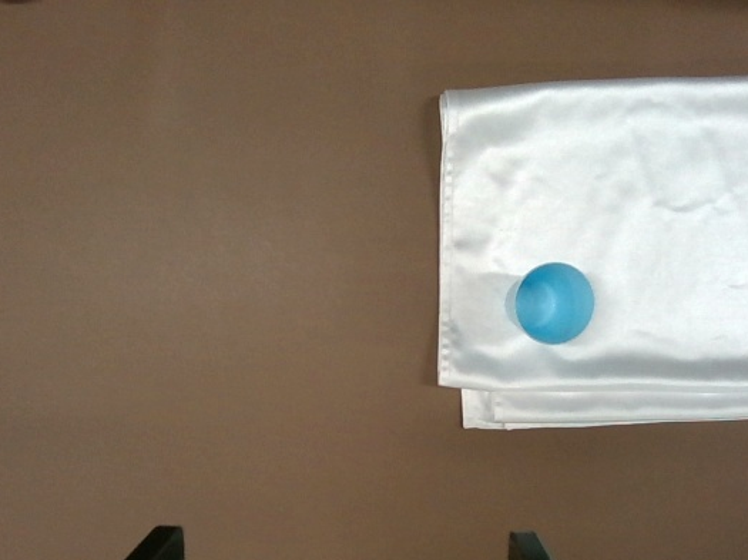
The blue cup measures 7 centimetres across.
